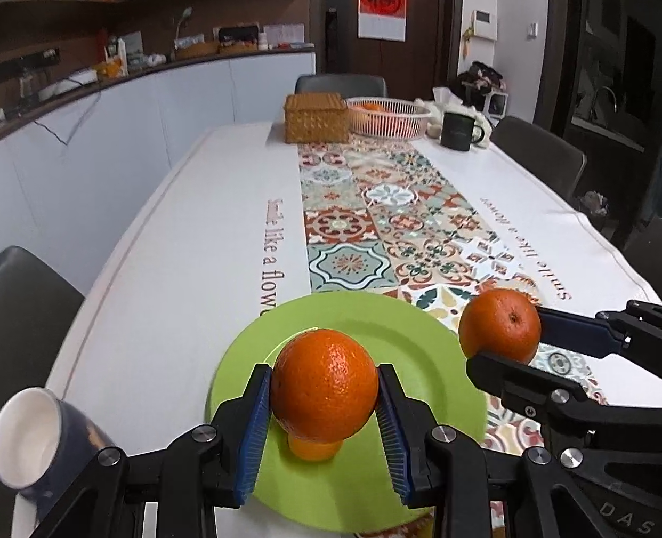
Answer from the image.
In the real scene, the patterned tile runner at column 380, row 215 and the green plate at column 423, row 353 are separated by 11 inches, point to point.
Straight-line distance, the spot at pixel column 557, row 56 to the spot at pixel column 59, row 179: 93 inches.
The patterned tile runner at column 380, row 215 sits 20 inches from the camera.
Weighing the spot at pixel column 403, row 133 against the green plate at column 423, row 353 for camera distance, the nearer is the green plate at column 423, row 353.
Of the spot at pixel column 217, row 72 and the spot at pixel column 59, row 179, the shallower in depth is the spot at pixel column 59, row 179.
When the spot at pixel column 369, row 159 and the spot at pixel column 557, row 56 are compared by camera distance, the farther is the spot at pixel column 557, row 56.
